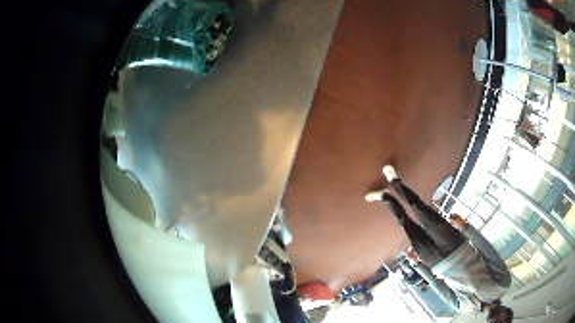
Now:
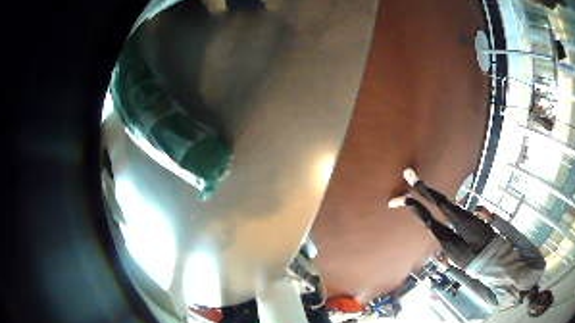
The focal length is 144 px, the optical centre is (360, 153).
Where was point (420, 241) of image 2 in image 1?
[394, 235]
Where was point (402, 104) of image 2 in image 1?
[390, 101]
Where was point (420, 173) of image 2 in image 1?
[399, 171]
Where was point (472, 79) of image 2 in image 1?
[464, 85]
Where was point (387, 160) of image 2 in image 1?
[368, 154]
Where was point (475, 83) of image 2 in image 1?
[467, 90]
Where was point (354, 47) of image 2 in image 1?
[294, 85]
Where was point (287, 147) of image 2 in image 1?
[238, 174]
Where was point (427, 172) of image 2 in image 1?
[408, 169]
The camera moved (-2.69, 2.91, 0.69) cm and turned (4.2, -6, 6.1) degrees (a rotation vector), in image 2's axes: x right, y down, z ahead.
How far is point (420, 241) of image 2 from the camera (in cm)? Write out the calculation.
In image 1: (394, 235)
Lens distortion: too large to triangulate
Depth ≈ 226.3 cm
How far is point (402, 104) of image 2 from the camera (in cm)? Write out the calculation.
In image 1: (390, 101)
Lens distortion: small
Corrected for the turn = (390, 101) rotated by (-4.2, 6, -6.1) degrees = (400, 108)
Disparity in y = 108 − 104 = 4 px, too small to triangulate
Depth ≈ 108.5 cm
